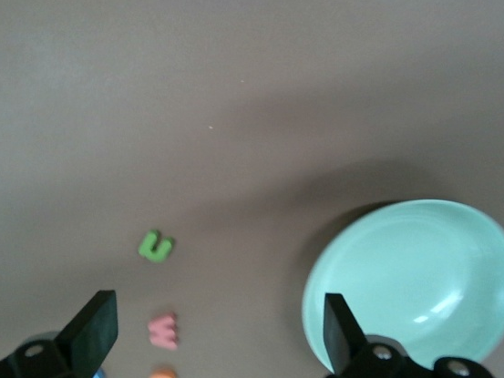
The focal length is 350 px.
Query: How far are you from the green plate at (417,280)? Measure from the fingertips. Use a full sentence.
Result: From the fingertips, the distance to the green plate at (417,280) comes to 24.5 cm.
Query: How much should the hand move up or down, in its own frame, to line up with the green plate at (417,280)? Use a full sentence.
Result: The up/down move of the end effector in its own frame that lines it up with the green plate at (417,280) is 6.2 cm down.
